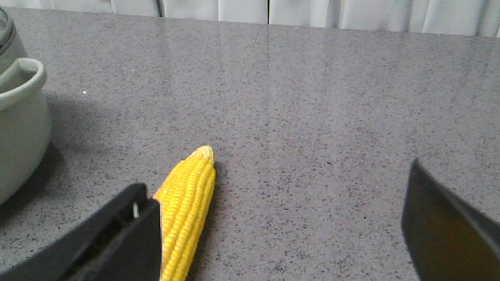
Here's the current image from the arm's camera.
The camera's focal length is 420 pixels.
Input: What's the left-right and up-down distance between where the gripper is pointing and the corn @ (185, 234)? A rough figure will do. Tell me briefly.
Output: 67mm to the left and 134mm down, then it's aligned.
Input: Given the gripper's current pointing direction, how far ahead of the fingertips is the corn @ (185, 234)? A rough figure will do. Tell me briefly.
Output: The corn @ (185, 234): 157mm.
